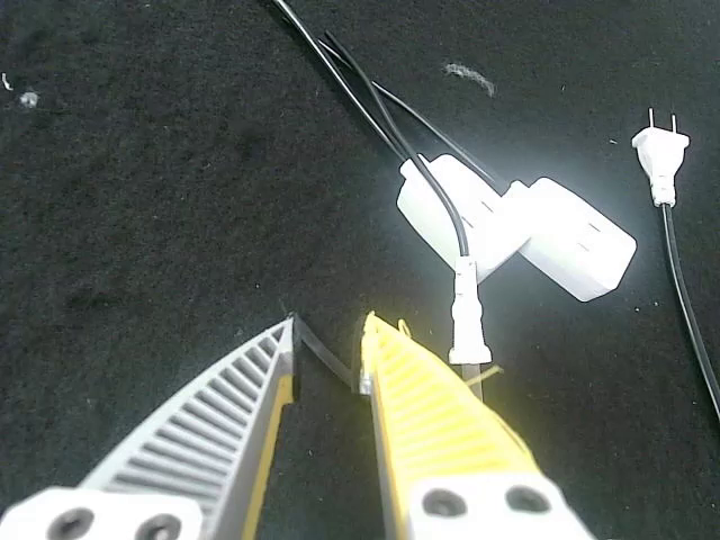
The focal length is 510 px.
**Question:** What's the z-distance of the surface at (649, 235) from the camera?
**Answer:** From where the picture was taken, the surface at (649, 235) is about 9.3 in away.

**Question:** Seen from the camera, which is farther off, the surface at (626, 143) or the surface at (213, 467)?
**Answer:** Comparing the surface at (626, 143) with the surface at (213, 467), the object at greater depth is the surface at (626, 143).

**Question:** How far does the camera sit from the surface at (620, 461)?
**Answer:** The camera sees the surface at (620, 461) at a depth of 7.5 in.

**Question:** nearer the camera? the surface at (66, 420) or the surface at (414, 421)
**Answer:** Looking at the surface at (66, 420) and the surface at (414, 421), the camera sits closer to the surface at (414, 421).

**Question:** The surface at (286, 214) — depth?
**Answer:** Relative to the camera, the surface at (286, 214) sits at a depth of 7.9 in.

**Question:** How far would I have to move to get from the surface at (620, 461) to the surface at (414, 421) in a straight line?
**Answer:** The surface at (620, 461) and the surface at (414, 421) sit about 5.4 in from each other.

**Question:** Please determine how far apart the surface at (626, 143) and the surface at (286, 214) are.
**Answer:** The estimated distance from the surface at (286, 214) to the surface at (626, 143) is 6.9 in.

